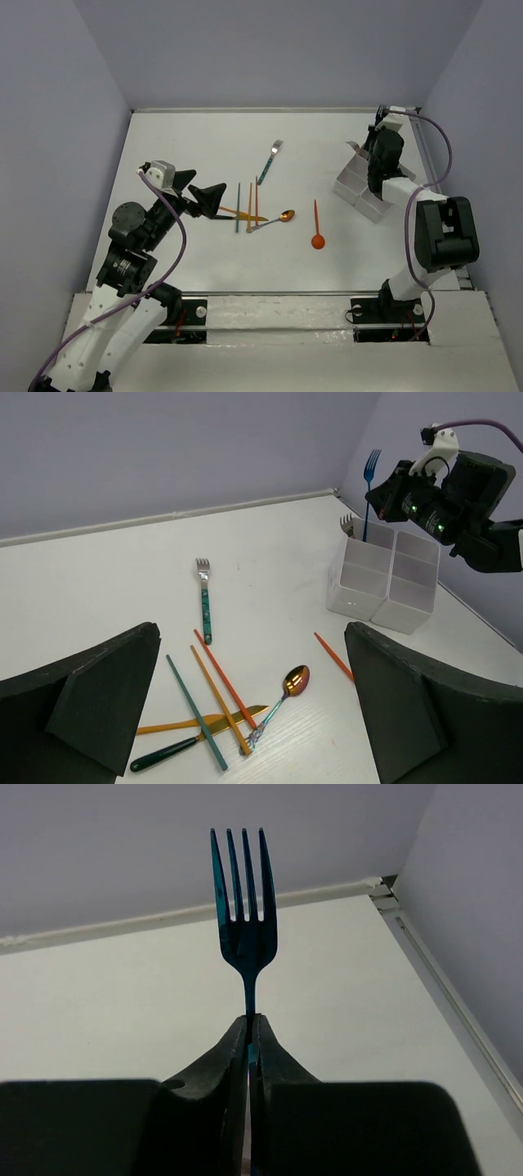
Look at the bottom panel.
Q: Tell me the distance between point (321, 1046) and the blue fork at (249, 940). (Unit: inches)
A: 9 inches
Q: At what distance from the camera does the blue fork at (249, 940) appear (inches)?
A: 5 inches
Q: Can you see whether point (357, 1110) or point (304, 899) is farther from the camera?
A: Point (304, 899)
Q: Looking at this photo, what's the depth of point (53, 872) (inches)?
A: 15 inches
Q: Checking: how far is point (503, 1045) from point (475, 1037) (inches)?
A: 1 inch
